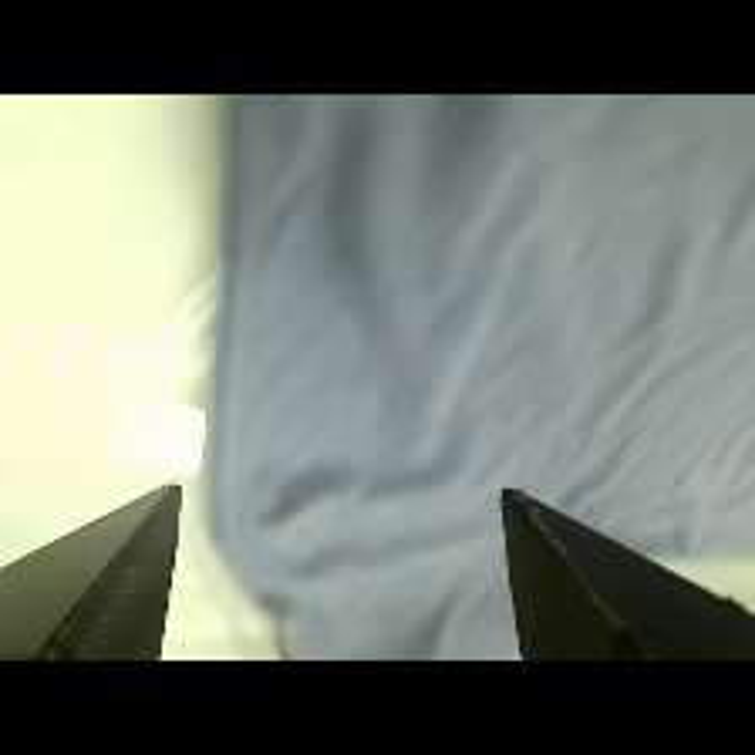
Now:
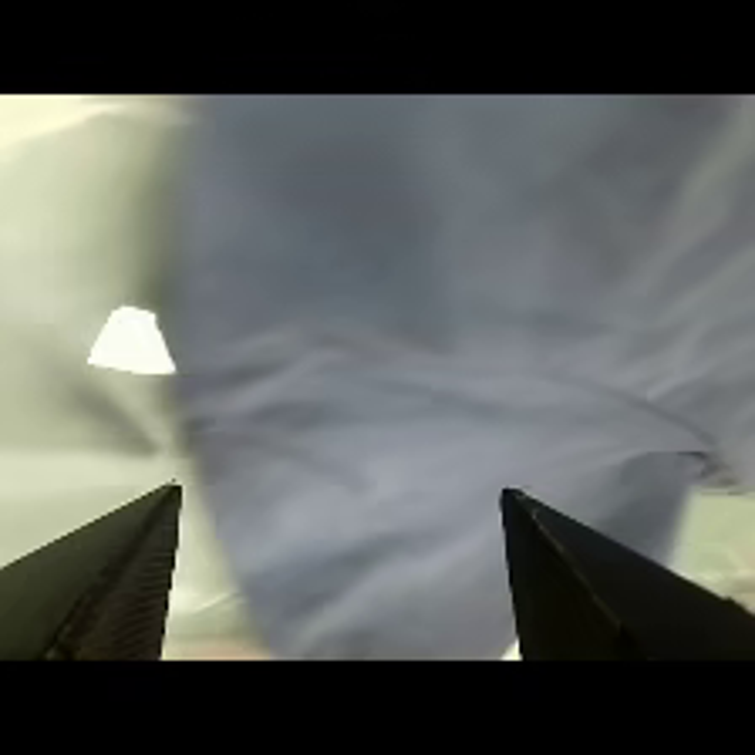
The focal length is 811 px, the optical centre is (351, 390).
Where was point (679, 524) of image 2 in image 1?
hidden
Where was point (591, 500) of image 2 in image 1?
hidden
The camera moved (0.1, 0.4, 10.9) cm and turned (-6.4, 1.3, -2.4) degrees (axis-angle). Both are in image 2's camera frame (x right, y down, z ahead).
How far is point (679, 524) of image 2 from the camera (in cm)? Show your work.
Match in image 1: hidden, so can't triangulate
Depth by eye ≈ 35.7 cm
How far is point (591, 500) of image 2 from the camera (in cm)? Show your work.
Match in image 1: hidden, so can't triangulate
Depth by eye ≈ 30.0 cm
